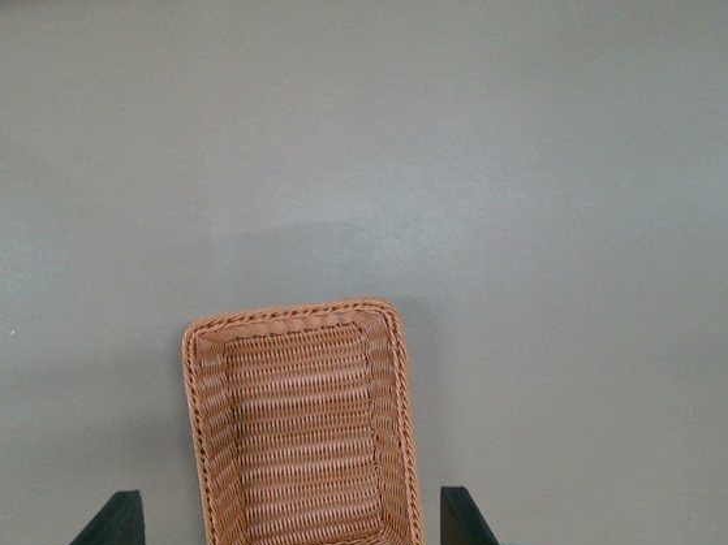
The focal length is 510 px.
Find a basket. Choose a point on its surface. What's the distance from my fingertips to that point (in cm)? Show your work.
Where the fingertips would meet: pixel (292, 497), depth ~ 16.4 cm
Basket: pixel (298, 399), depth ~ 61.4 cm
Forward = object depth - fingertip depth = 61.4 - 16.4 = 45.0 cm
Right of the fingertips ~ -2.2 cm
Down from the fingertips ~ 4.5 cm
Distance = sqrt(forward**2 + right**2 + down**2) = sqrt(45.0**2 + (-2.2)**2 + 4.5**2) = 45.3 cm
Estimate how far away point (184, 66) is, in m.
0.583
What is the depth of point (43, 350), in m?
0.604
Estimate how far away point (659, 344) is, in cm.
62.7
